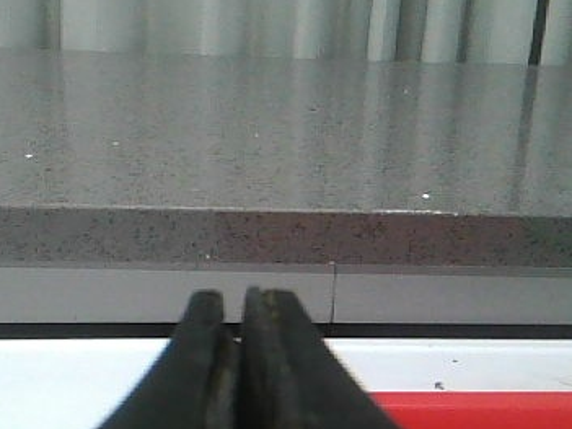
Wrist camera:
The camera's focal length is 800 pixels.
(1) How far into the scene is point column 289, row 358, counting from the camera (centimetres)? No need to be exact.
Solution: Estimated at 10 centimetres.
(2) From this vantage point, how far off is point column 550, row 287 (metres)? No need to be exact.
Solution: Estimated at 0.58 metres.
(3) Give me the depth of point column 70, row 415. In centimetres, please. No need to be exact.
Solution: Roughly 46 centimetres.
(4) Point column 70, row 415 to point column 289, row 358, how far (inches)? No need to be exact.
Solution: ~16 inches
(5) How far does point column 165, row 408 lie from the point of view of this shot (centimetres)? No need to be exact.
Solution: 9 centimetres from the camera.
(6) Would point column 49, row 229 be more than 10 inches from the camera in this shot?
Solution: Yes.
